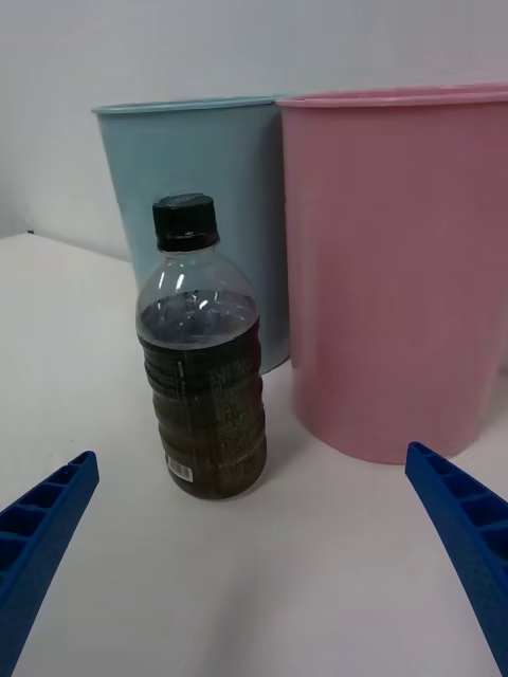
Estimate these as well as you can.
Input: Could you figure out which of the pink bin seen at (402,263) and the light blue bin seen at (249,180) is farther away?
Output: light blue bin
